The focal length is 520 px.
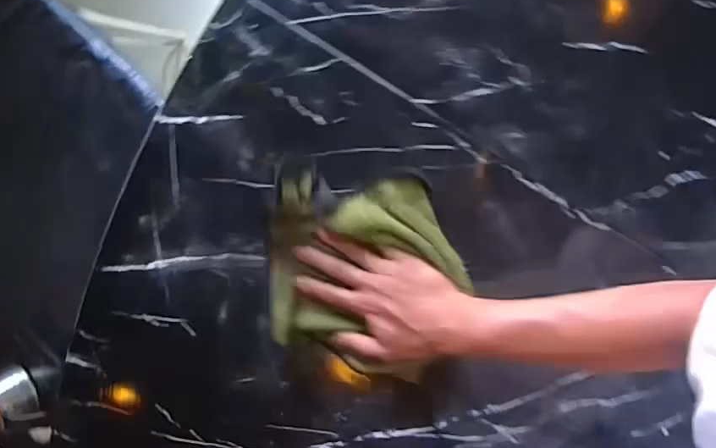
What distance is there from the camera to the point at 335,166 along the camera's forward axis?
0.55 meters

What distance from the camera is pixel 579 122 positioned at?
1.606 ft

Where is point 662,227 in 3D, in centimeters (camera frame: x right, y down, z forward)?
(31.3, 0.8, 47.6)

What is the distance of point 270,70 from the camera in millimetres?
568

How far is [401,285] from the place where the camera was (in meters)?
0.52

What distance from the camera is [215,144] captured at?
1.963 feet

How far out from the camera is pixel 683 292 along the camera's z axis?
16.10 inches

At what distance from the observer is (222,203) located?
60.6cm

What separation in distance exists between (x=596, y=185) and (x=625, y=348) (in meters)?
0.17

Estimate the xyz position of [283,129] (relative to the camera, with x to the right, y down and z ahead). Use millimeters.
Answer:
(-86, -103, 574)

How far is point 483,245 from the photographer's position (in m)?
0.53

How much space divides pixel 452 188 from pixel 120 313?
1.588ft

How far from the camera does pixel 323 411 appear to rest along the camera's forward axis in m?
0.59

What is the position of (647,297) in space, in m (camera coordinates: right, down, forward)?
(0.256, 0.071, 0.415)
